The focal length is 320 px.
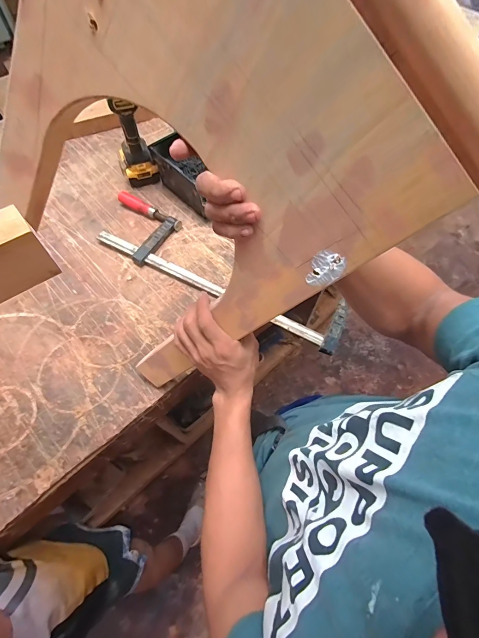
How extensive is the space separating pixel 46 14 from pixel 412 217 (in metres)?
0.358

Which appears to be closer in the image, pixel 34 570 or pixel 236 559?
pixel 236 559

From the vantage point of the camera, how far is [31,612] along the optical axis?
43.5cm

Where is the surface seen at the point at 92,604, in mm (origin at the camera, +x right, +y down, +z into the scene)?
(-257, 499, 551)

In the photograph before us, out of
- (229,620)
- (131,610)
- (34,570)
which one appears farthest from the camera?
(131,610)

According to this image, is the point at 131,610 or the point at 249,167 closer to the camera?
the point at 249,167

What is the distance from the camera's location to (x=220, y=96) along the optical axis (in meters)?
0.257

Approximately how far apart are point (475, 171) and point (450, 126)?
37mm

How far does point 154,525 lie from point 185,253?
41.52 inches

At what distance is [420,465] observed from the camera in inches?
8.57

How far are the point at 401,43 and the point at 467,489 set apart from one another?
278 millimetres

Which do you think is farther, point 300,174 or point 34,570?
point 34,570

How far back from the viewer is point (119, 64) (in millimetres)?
274

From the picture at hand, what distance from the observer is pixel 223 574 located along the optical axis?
1.142 feet

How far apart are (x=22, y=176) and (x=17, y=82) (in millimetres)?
107

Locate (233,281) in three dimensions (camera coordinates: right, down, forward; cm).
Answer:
(-0.7, -4.3, 36.4)

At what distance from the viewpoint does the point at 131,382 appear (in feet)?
1.957

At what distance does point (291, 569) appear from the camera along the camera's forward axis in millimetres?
257

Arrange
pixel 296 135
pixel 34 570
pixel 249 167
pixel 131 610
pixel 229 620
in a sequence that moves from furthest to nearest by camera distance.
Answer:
pixel 131 610, pixel 34 570, pixel 229 620, pixel 249 167, pixel 296 135

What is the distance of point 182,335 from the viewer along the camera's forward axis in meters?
0.429

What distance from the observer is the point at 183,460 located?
1.273m

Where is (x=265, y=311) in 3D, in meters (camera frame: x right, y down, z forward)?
(0.030, -0.009, 0.370)

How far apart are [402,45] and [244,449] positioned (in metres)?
0.418
